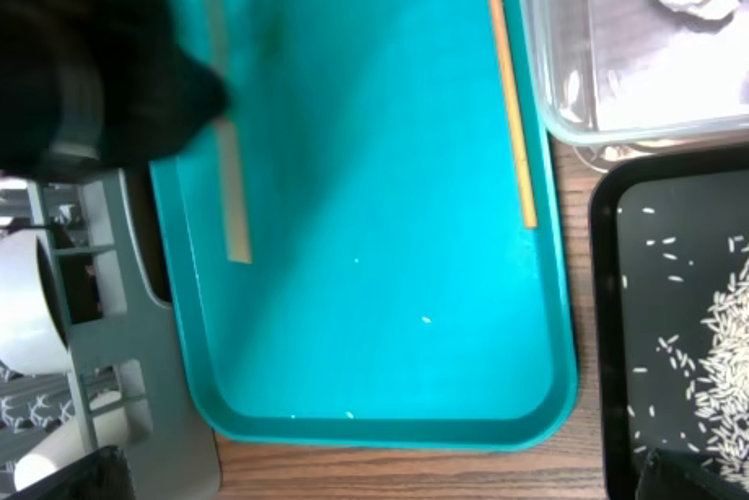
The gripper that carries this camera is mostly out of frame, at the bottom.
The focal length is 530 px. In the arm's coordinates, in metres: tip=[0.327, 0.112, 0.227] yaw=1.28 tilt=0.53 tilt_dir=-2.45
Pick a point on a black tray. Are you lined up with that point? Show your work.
Black tray: pixel (707, 209)
Where the gripper would land: (557, 296)
Offset right in the picture ≈ 0.068 m
Offset up in the picture ≈ 0.048 m
Picture right, in the arm's axes = (cos(yaw), sin(yaw)) = (cos(1.28), sin(1.28)) = (0.287, 0.958)
Picture up, in the arm's axes = (-sin(yaw), cos(yaw)) = (-0.958, 0.287)
Move = offset right × picture right + offset up × picture up = 0.068 × (0.287, 0.958) + 0.048 × (-0.958, 0.287) = (-0.026, 0.079) m
Goal = tip + move = (0.327, 0.112) + (-0.026, 0.079) = (0.301, 0.191) m
Length of the move = √((-0.026)² + 0.079²) = 0.083 m
Lined up (within 0.02 m)? 0.083 ≥ 0.02, so no
